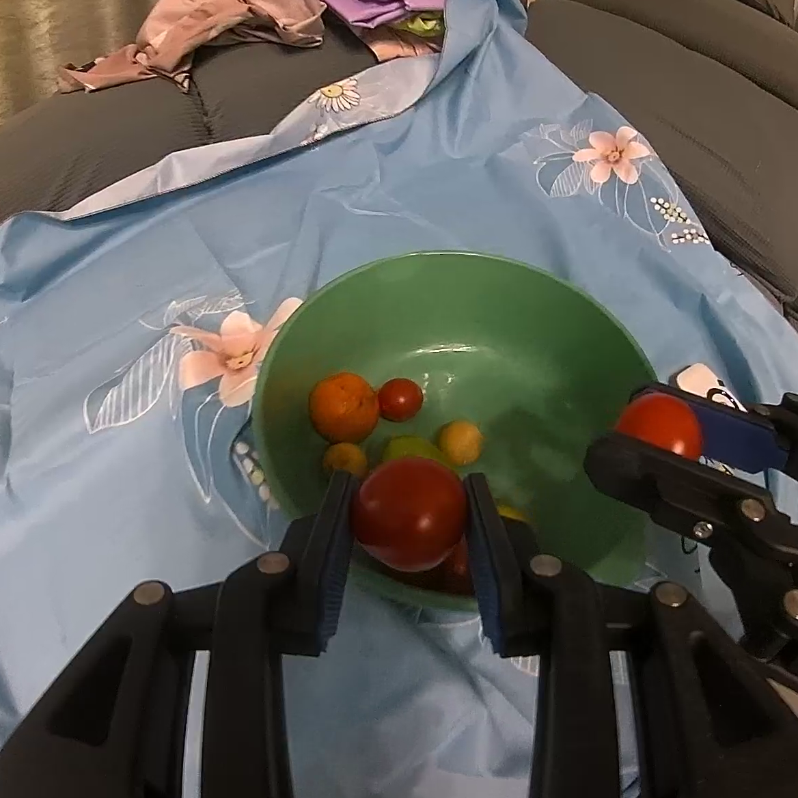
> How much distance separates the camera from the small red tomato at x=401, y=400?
That's 25.4 centimetres.
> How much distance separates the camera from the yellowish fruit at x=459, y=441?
That's 23.5 centimetres.
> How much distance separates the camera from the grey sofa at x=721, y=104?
That's 44.3 centimetres.
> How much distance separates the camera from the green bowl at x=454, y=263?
That's 25.8 centimetres.
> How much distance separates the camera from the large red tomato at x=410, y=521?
That's 9.7 centimetres.
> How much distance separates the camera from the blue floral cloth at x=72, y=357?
That's 27.3 centimetres.
